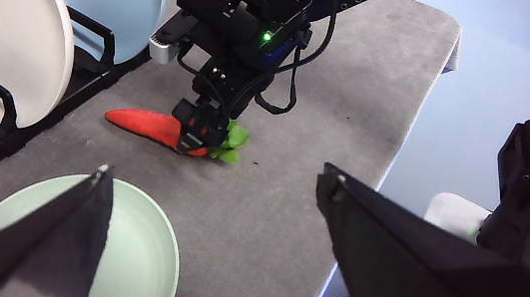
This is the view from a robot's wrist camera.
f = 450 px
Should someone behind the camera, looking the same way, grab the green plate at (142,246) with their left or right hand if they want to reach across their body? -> Right
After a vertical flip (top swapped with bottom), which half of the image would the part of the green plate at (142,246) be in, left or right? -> Left
